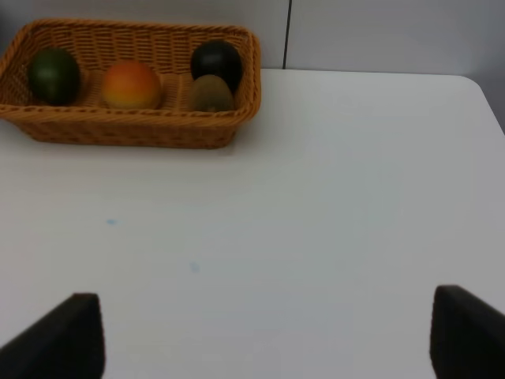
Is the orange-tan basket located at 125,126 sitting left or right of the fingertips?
left
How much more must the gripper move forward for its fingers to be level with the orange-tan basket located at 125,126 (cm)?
35.3
